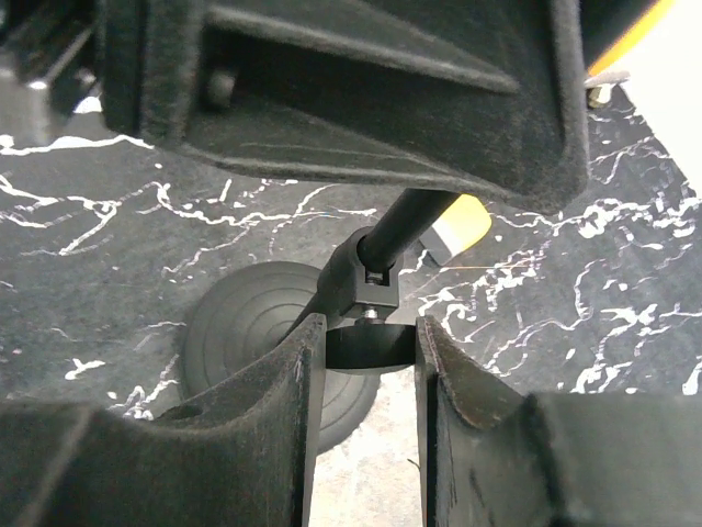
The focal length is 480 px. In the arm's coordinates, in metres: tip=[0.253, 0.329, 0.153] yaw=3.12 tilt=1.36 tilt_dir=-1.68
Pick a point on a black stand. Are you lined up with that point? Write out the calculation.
Black stand: at (257, 304)
Spot straight below the gripper: (370, 324)
Gap right in the image: about -0.024 m
Gap up in the image: about 0.055 m
Image right, in the arm's axes = (cos(yaw), sin(yaw)) = (cos(3.12), sin(3.12)) = (-1.000, 0.022)
Image up, in the arm's axes = (-sin(yaw), cos(yaw)) = (-0.022, -1.000)
Move = gap right * image right + gap up * image up = -0.024 * (-1.000, 0.022) + 0.055 * (-0.022, -1.000) = (0.023, -0.056) m
New position = tip + move = (0.253, 0.329) + (0.023, -0.056) = (0.276, 0.273) m
Length of the move = sqrt(0.023^2 + (-0.056)^2) = 0.061 m
Lined up (within 0.02 m)? 0.061 >= 0.02, so no
